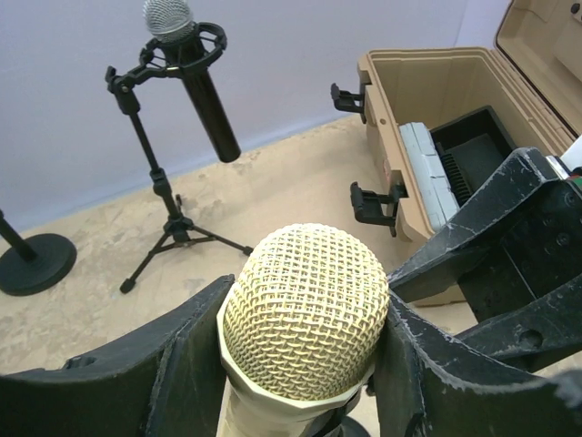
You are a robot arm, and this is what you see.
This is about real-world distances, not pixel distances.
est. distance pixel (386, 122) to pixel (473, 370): 52 cm
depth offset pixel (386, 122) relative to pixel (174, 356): 46 cm
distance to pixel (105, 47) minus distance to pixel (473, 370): 53 cm
